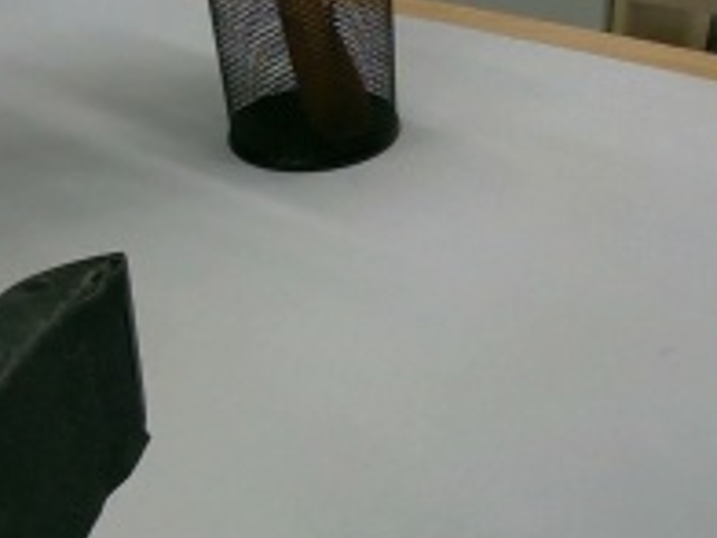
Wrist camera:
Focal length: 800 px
Please report the distance between the lens and the cup at x=309, y=31. Give it in centimetres. Digits only.

32.3

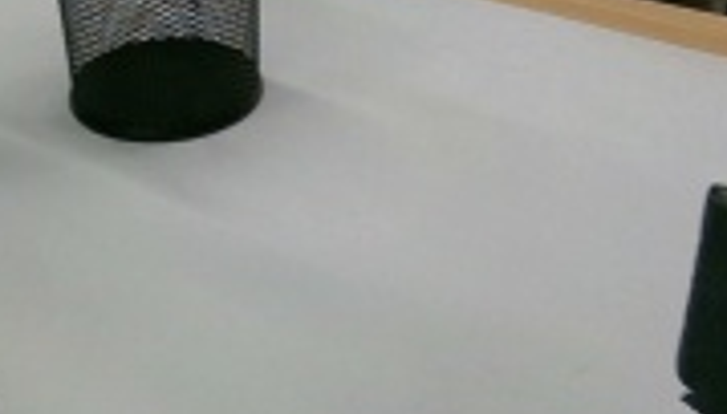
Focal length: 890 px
Please report the distance between the lens and the spot at x=172, y=188. Give it in centimetres. Digits only.

31.6

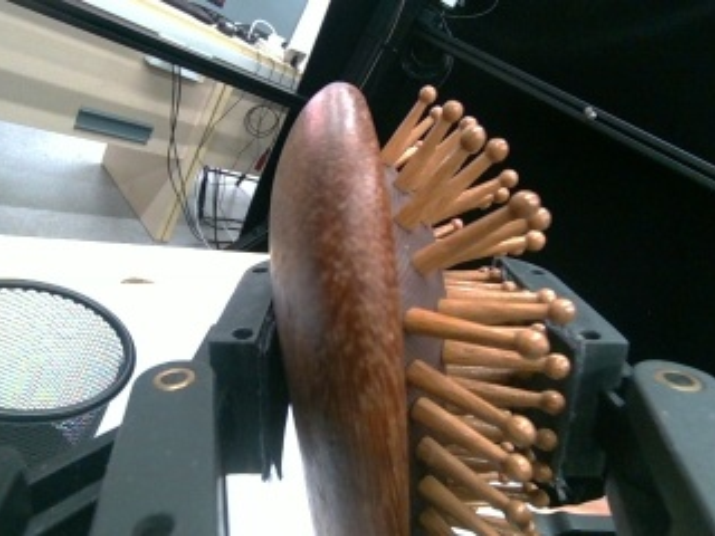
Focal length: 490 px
Please report the distance between the lens and the spot at x=696, y=257. Give it in centimetres. Digits only.

103.2

